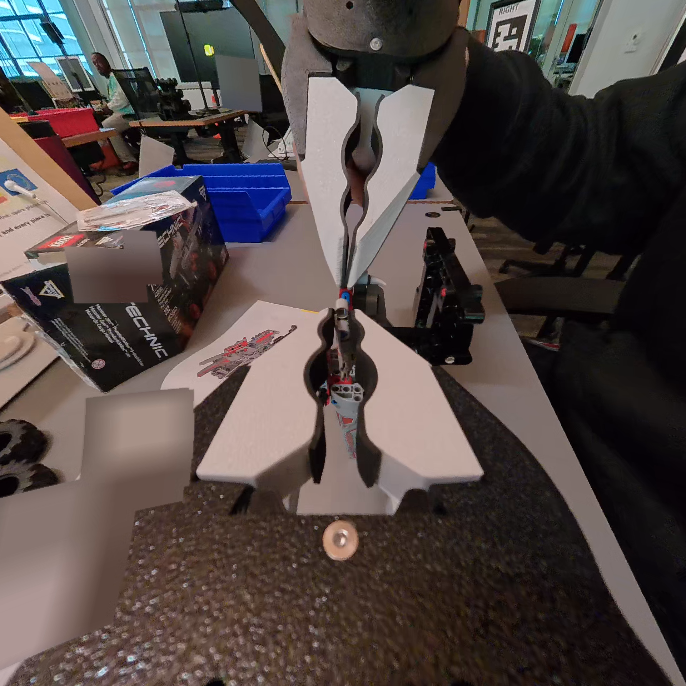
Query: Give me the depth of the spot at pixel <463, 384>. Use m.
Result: Looks like 0.312m.
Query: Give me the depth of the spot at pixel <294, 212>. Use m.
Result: Looks like 0.718m.
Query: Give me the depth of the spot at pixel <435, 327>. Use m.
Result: Looks like 0.148m.
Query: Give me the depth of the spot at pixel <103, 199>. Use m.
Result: Looks like 2.936m.
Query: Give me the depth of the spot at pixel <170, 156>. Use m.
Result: Looks like 2.903m.
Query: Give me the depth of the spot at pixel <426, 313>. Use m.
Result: Looks like 0.173m.
